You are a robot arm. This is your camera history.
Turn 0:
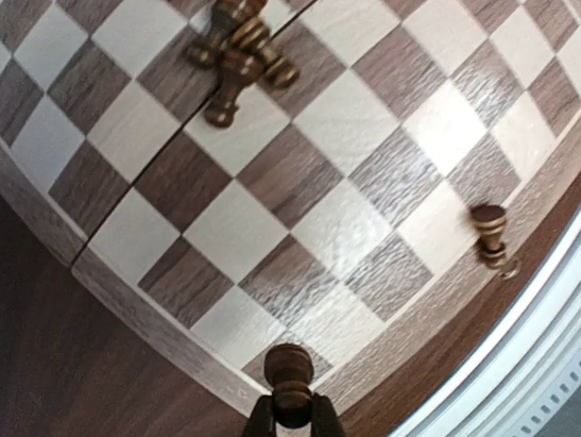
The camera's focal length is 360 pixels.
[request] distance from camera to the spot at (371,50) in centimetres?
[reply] 12.7 cm
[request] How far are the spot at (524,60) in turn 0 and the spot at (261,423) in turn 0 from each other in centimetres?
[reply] 17.6 cm
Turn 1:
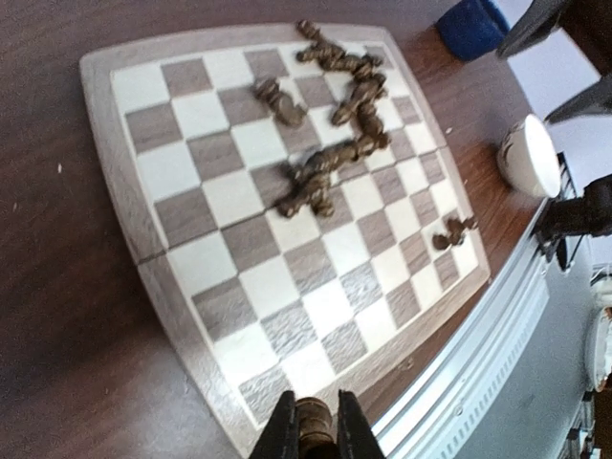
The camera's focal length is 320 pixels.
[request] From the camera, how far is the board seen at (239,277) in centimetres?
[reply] 18.2 cm
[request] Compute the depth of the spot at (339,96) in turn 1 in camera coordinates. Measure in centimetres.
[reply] 23.8 cm
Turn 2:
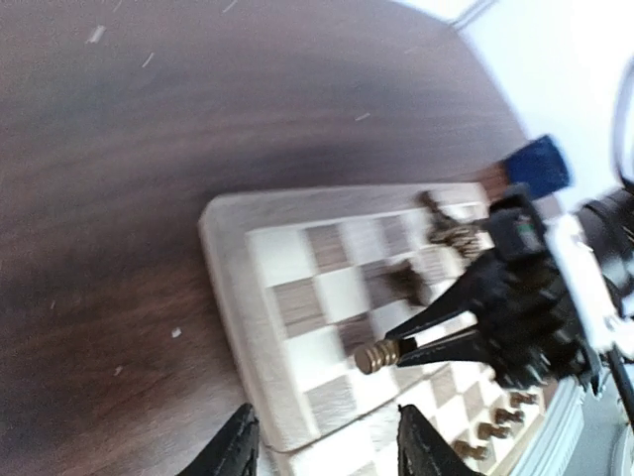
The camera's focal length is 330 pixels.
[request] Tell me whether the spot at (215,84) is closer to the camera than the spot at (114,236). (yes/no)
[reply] No
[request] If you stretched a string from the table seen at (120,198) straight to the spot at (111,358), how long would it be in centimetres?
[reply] 9.1 cm
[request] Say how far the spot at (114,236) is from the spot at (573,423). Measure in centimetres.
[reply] 61.7 cm
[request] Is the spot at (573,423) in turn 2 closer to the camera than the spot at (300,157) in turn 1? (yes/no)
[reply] No
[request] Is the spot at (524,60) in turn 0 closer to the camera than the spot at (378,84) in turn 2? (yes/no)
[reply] Yes
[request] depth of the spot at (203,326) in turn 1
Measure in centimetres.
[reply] 16.8 cm
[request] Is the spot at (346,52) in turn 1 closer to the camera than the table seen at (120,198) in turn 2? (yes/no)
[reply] No
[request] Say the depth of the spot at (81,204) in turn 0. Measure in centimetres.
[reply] 13.1 cm
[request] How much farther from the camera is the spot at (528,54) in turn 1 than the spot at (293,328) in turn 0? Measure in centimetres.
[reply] 34.2 cm
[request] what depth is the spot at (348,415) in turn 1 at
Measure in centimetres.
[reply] 7.4 cm
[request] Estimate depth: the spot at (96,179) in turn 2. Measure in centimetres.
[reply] 16.5 cm
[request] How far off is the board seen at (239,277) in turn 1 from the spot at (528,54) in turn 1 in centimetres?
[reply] 70.1 cm
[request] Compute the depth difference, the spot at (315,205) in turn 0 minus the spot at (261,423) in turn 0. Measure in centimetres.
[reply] 6.3 cm
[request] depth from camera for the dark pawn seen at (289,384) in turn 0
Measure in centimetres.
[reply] 9.2 cm
